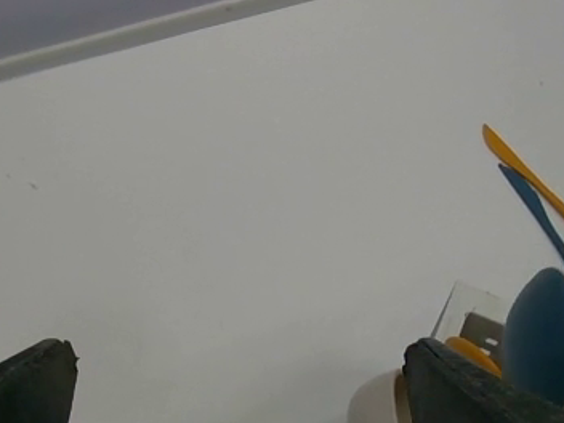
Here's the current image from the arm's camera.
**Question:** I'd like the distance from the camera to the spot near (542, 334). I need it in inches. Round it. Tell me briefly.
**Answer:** Maybe 6 inches.

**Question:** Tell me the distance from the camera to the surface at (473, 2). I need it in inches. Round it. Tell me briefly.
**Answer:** Estimated at 26 inches.

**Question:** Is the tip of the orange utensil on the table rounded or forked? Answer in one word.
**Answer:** Rounded

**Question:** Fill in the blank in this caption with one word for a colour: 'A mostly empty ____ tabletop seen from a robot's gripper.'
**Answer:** White

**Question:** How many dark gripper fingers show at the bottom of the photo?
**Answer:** Two fingers

